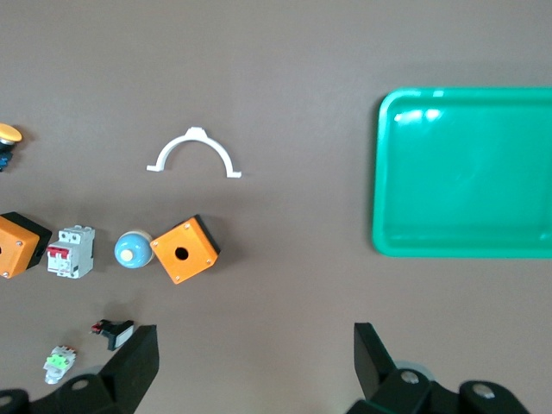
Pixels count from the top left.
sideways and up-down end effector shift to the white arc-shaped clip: Left: 11.8 cm and up: 13.4 cm.
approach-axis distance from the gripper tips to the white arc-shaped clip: 38.3 cm.
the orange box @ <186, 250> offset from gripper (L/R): Left: 12.9 cm.
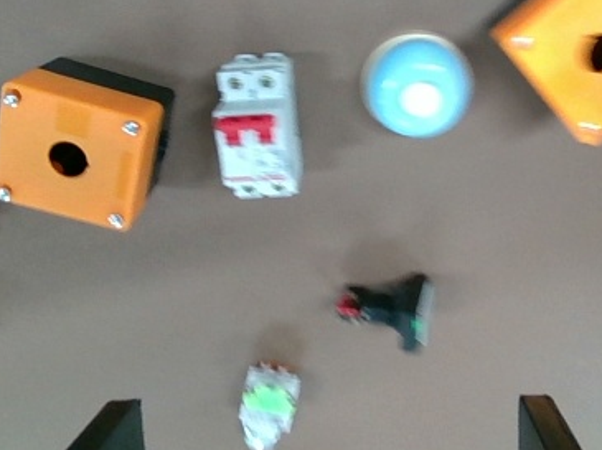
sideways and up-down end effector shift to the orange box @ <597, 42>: Right: 13.2 cm and up: 11.1 cm.
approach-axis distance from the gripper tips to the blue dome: 21.0 cm.
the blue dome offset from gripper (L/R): Right: 3.6 cm.
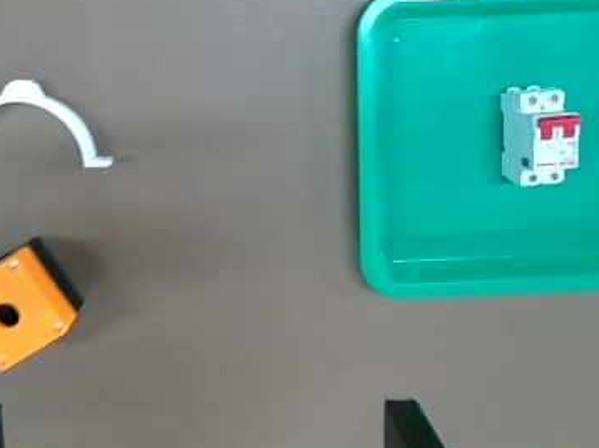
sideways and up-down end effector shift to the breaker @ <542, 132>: Right: 25.1 cm and up: 5.5 cm.
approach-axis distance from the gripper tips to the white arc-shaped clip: 40.0 cm.
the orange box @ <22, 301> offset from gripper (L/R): Left: 16.2 cm.
